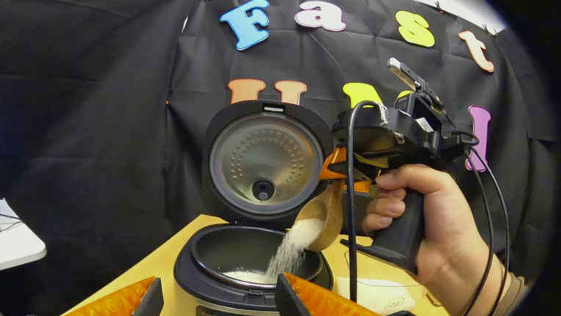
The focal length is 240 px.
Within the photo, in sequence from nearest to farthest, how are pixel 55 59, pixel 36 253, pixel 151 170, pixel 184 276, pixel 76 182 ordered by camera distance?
pixel 184 276
pixel 36 253
pixel 55 59
pixel 76 182
pixel 151 170

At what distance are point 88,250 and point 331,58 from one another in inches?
51.25

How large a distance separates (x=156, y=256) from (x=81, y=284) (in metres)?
0.64

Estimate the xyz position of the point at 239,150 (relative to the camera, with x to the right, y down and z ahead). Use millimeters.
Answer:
(-64, -14, 368)

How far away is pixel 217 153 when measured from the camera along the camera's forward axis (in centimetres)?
36.0

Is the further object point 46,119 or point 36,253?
point 46,119

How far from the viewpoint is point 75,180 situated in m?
0.59

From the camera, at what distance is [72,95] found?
543 mm

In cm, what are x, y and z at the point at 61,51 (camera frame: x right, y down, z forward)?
(-69.4, -46.7, 44.3)

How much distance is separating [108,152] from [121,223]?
13.38 inches

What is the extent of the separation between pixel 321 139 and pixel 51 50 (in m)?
0.89

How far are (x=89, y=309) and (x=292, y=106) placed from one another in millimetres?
341

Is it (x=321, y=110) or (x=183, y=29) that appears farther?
(x=183, y=29)

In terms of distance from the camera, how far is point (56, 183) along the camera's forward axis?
0.52 metres

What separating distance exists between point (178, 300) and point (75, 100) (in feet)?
2.70

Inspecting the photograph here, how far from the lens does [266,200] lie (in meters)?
0.39

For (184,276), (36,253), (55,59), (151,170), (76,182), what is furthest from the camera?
(151,170)

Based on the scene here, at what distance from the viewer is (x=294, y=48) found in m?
0.86

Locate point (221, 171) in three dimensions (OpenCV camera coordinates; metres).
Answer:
(-0.096, 0.025, 0.370)

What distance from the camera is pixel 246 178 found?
15.08 inches

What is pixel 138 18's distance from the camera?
700 mm

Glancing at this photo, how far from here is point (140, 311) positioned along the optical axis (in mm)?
73

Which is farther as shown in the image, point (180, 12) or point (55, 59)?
point (180, 12)
